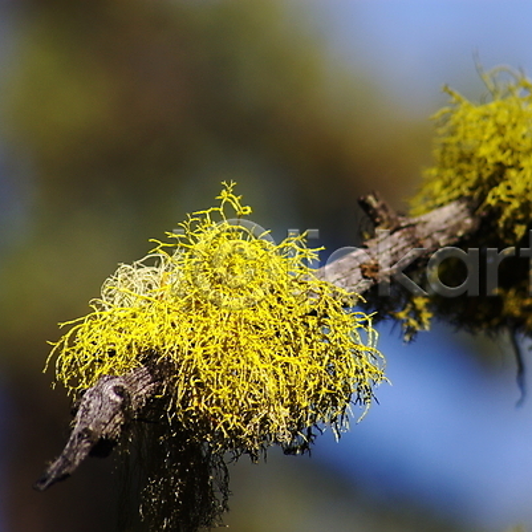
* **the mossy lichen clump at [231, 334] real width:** 2.4 in
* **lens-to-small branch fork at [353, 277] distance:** 10.1 in
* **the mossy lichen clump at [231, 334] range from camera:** 9.2 in
